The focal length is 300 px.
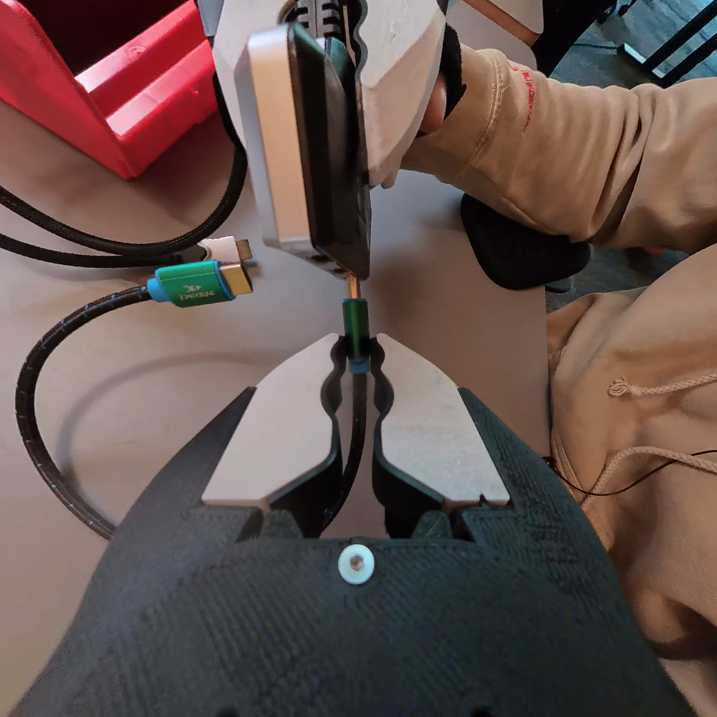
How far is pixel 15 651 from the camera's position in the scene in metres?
0.152

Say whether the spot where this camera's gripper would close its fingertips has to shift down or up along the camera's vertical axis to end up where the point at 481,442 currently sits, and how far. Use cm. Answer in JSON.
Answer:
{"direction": "down", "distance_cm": 3.1}

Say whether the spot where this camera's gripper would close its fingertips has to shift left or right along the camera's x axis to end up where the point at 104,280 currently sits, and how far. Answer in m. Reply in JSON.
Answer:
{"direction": "left", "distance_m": 0.165}

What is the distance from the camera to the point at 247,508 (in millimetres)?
62

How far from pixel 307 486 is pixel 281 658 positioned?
0.097 ft

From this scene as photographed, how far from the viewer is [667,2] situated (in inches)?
104.26

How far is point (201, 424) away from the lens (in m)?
0.200

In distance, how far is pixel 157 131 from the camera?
0.183 metres

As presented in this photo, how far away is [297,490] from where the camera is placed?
0.217ft

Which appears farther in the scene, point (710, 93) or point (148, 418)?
point (710, 93)

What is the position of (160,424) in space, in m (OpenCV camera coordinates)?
(-0.126, 0.042, 0.192)

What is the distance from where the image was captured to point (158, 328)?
20.1cm

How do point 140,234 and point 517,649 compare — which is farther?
point 140,234

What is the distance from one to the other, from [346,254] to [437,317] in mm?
211

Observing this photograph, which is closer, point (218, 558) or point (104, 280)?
point (218, 558)

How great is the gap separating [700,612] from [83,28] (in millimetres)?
561

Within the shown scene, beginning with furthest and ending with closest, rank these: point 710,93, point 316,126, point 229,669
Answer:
1. point 710,93
2. point 316,126
3. point 229,669

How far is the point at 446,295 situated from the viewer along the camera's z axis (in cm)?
29.4

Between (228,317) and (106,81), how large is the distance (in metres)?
0.189

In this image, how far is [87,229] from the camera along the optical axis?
0.197m

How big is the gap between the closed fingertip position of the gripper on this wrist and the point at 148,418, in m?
0.148

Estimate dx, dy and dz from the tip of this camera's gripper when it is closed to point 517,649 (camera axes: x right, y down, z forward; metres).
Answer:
(0.022, 0.049, -0.103)

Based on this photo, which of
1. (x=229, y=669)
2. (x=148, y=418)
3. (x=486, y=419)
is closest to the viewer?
(x=229, y=669)

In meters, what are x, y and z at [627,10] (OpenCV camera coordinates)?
(2.116, -2.735, 2.365)

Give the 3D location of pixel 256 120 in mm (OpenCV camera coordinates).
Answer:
(-20, -47, 60)

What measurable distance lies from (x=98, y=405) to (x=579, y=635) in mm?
235

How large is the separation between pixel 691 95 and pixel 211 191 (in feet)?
1.308
